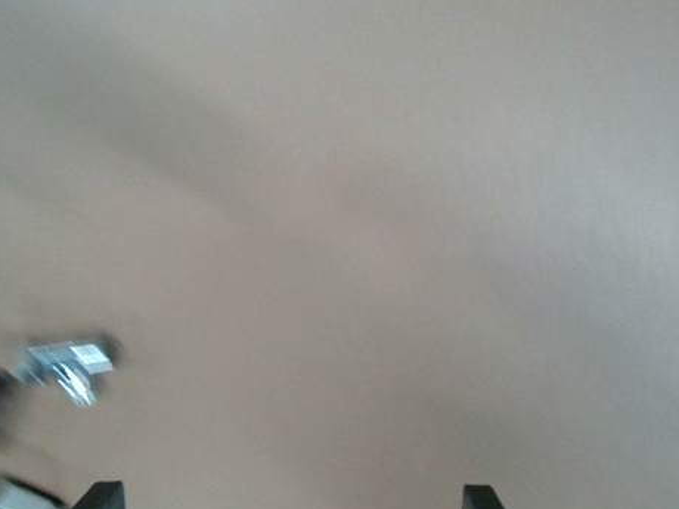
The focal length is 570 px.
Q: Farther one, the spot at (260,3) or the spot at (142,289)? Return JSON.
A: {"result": "spot at (142,289)"}
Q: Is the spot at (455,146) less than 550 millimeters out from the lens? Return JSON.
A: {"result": true}
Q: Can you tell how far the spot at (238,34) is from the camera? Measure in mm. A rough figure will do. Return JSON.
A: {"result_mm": 304}
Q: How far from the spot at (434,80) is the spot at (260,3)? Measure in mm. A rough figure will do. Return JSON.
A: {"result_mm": 98}
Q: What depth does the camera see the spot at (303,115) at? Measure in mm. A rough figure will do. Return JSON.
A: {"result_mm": 316}
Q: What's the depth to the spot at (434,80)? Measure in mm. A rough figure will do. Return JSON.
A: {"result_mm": 311}
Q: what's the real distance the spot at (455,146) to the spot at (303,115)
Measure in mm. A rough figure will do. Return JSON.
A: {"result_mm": 85}
